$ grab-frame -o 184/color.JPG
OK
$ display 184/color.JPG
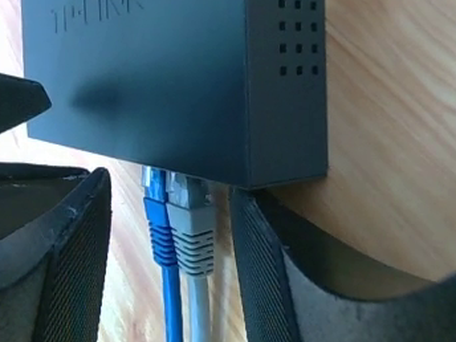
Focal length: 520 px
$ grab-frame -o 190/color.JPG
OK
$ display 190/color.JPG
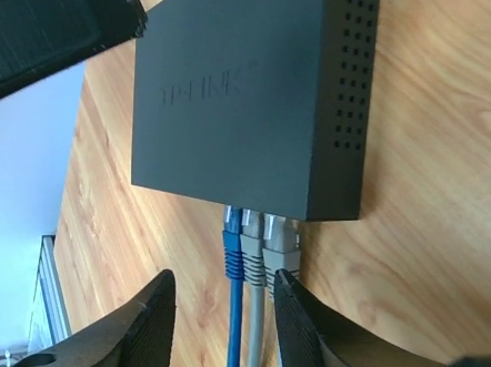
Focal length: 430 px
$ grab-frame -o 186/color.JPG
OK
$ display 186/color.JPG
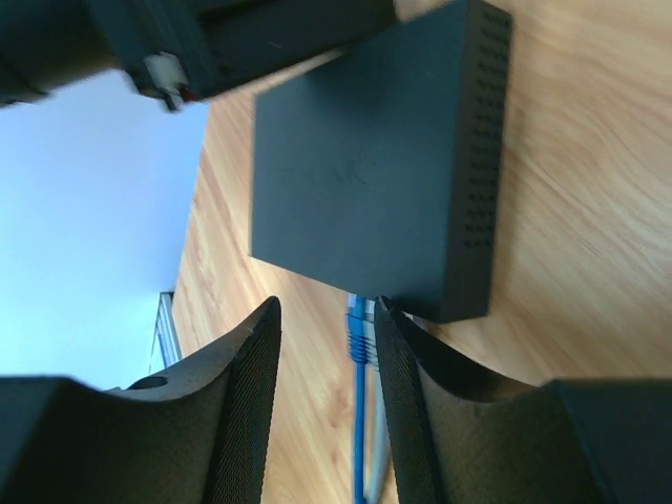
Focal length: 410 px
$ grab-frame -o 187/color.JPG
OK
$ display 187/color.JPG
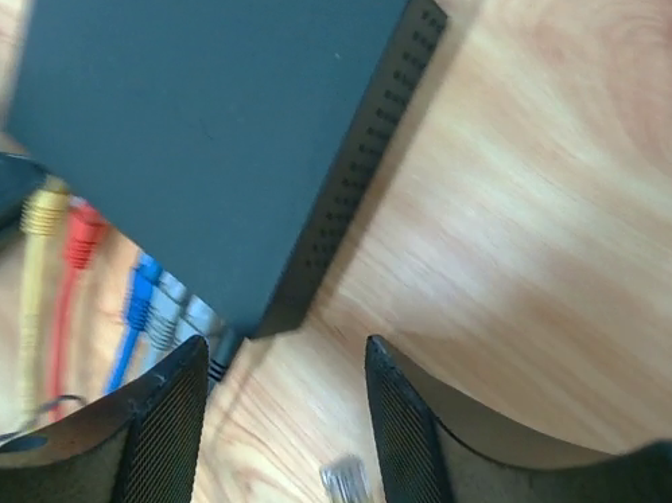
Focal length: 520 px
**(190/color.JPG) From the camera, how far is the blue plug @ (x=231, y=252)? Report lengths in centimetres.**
19.1 cm.

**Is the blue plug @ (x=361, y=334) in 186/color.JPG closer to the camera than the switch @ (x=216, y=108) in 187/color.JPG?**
Nope.

